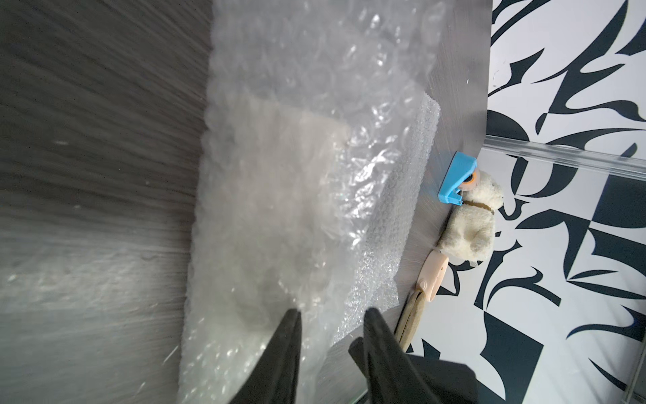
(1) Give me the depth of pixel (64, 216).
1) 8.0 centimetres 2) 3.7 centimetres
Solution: 1
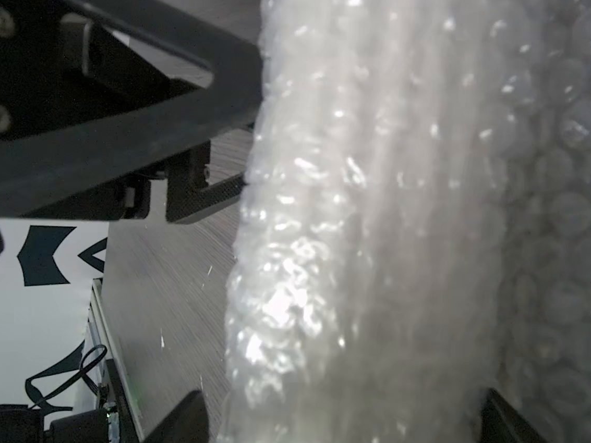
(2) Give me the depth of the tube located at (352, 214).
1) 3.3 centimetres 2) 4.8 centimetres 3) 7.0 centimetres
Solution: 3
